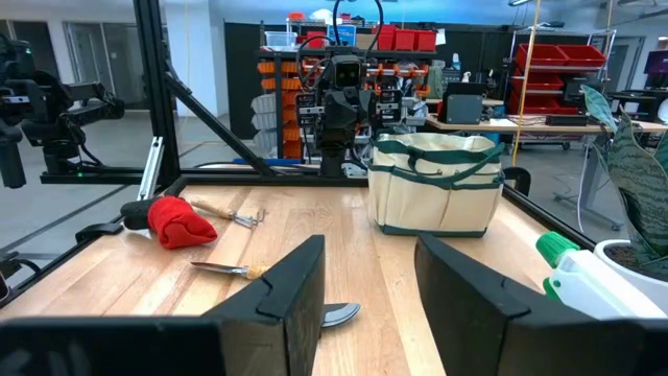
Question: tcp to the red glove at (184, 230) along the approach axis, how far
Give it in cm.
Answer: 32.1

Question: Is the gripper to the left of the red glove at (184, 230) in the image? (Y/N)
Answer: N

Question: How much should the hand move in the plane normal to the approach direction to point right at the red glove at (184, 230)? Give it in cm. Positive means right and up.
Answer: (-22.1, -15.9)

